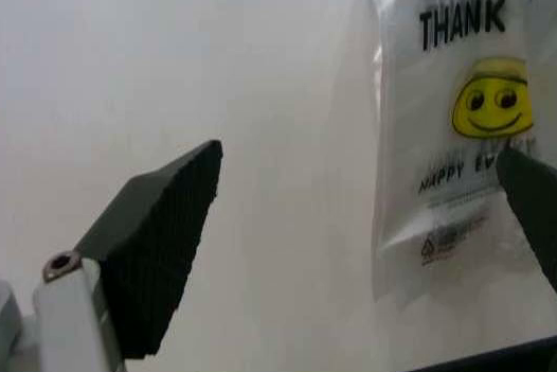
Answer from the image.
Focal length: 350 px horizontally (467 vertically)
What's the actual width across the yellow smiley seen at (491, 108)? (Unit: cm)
8.6 cm
